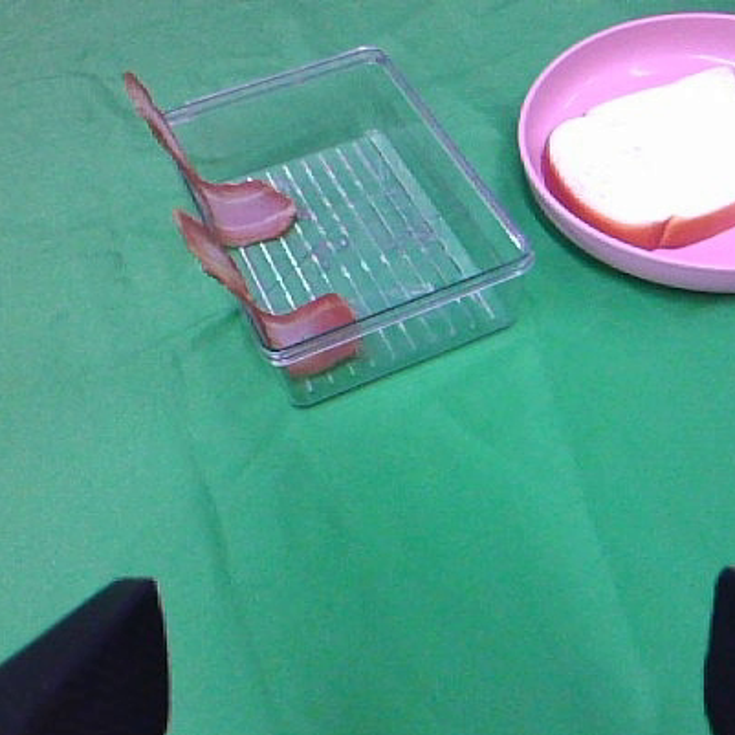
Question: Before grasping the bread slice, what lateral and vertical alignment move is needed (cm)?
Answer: Right by 13.2 cm; up by 1.9 cm

